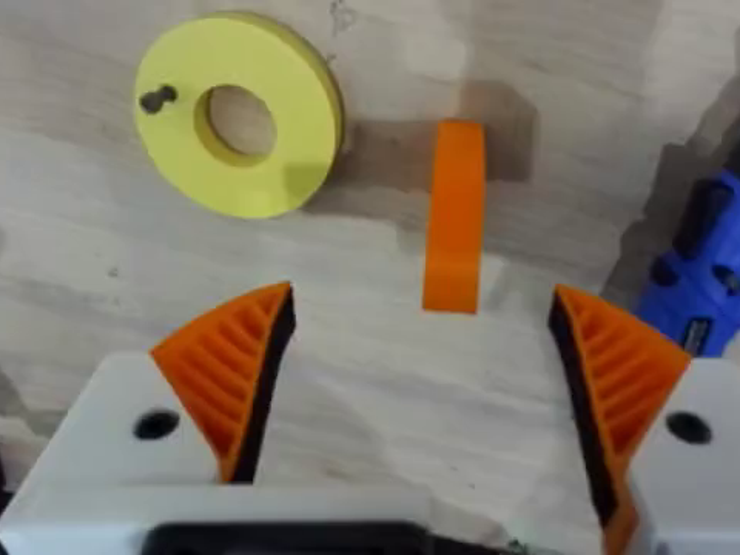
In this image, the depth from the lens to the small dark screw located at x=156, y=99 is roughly 23.8 centimeters.
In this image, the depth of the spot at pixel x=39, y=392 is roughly 39.3 centimeters.
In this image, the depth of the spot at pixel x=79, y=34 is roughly 25.6 centimeters.
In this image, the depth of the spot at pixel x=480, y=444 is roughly 37.1 centimeters.
